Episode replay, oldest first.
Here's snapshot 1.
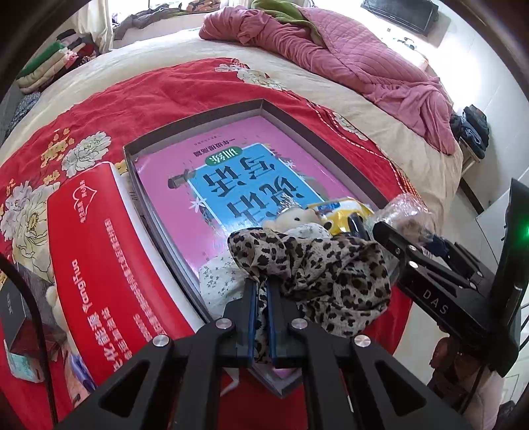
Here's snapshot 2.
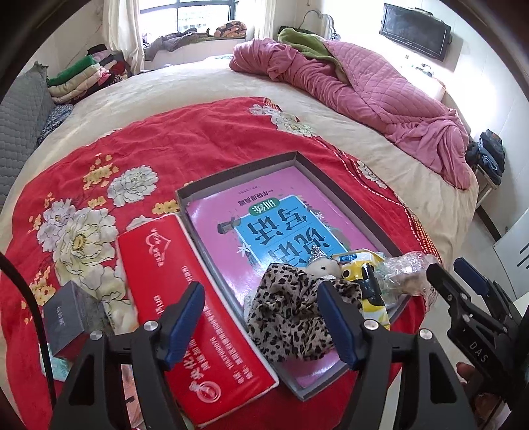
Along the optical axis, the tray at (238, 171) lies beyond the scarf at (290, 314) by 5.7 inches.
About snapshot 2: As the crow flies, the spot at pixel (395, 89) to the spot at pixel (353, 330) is 33.5 inches.
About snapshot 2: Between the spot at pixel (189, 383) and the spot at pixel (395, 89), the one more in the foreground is the spot at pixel (189, 383).
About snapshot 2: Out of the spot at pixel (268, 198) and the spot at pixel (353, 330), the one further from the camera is the spot at pixel (268, 198).
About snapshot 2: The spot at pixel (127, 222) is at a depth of 10.5 inches.
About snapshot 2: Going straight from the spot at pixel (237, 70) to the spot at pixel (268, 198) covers 38.9 inches.
